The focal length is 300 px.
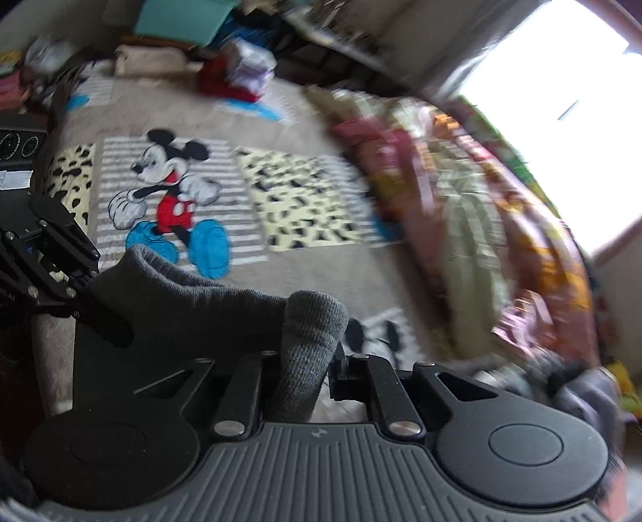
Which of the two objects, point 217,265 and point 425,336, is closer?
point 217,265

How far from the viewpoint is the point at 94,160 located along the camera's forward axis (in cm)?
42.9

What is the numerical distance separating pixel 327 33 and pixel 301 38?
16.6 cm

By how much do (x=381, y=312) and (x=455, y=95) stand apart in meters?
1.62

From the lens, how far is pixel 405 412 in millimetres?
63

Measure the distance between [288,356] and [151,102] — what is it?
78.6 cm

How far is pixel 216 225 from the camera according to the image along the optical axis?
51.6cm

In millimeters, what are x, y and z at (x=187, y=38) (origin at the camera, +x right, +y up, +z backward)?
(-641, 1150, -1033)

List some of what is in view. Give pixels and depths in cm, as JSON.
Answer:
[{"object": "cartoon mouse blanket", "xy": [173, 192], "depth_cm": 49.7}, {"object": "patchwork quilt", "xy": [462, 200], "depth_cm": 79.0}]

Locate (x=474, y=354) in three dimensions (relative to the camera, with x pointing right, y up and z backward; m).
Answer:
(0.382, -0.202, -0.634)

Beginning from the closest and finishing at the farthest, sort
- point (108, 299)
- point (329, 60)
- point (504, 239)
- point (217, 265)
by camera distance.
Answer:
point (108, 299) < point (217, 265) < point (504, 239) < point (329, 60)

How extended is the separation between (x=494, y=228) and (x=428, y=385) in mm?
868

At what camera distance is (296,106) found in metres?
0.98

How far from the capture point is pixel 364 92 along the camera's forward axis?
1.92 metres

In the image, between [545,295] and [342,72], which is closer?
[545,295]

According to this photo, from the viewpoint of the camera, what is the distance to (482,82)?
1.38 meters

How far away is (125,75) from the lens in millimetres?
576

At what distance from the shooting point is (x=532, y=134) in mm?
1246
